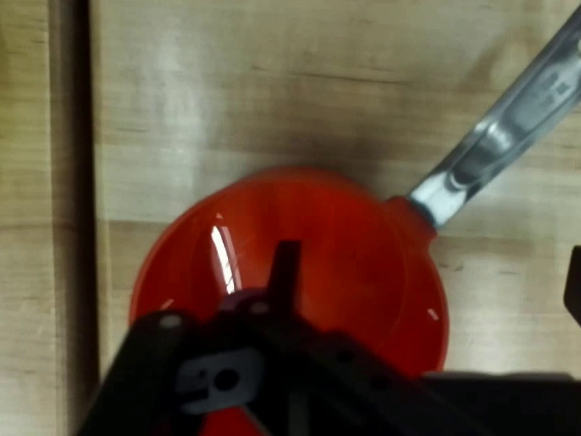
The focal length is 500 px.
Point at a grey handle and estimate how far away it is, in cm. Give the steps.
Pixel: (560, 77)
Opposite edges: (505, 92), (549, 131)
Apparent size = √((549 − 505)² + (131 − 92)²) = 59 px
Physical size ≈ 1.6 cm
Distance from the camera = focal length × physical size / apparent size = 500 × 1.6 / 59 = 13.6 cm
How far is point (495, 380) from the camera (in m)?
0.10
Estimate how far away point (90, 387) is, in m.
0.20
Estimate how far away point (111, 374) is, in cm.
9.2
